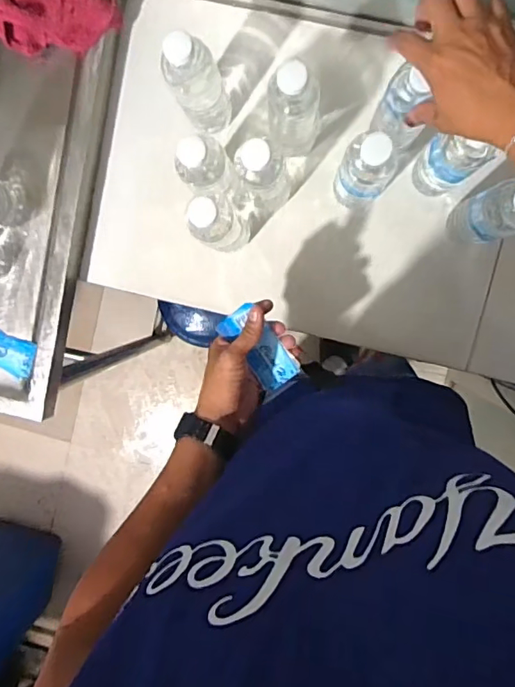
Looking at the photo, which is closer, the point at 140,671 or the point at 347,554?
the point at 140,671

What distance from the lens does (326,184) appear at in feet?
2.324

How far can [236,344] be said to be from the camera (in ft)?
1.849

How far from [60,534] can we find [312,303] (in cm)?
132.4

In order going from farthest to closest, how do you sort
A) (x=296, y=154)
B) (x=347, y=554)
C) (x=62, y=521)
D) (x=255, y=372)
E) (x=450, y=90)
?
1. (x=62, y=521)
2. (x=296, y=154)
3. (x=255, y=372)
4. (x=450, y=90)
5. (x=347, y=554)

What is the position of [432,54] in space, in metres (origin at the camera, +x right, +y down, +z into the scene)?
(0.153, -0.253, 0.446)

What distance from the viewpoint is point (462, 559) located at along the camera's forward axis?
288 millimetres

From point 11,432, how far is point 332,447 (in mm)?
1393

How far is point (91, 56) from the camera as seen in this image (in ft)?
2.188

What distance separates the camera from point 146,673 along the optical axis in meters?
0.278

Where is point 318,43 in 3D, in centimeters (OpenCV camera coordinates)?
(8.2, -40.8, 69.5)

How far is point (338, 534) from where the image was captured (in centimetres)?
36.3

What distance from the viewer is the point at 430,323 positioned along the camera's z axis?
2.384 feet

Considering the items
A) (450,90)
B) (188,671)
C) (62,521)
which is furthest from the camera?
(62,521)

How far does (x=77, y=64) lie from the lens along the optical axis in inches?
26.99

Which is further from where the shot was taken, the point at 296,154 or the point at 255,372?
the point at 296,154

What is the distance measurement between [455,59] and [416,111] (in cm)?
9.0

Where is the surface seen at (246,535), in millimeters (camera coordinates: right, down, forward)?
(-8, 141, 374)

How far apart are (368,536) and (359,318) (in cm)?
41.9

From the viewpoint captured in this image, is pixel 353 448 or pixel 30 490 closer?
pixel 353 448

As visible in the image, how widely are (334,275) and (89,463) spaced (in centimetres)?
118.1

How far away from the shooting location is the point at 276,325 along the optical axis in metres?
0.604

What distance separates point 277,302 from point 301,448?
0.300 m
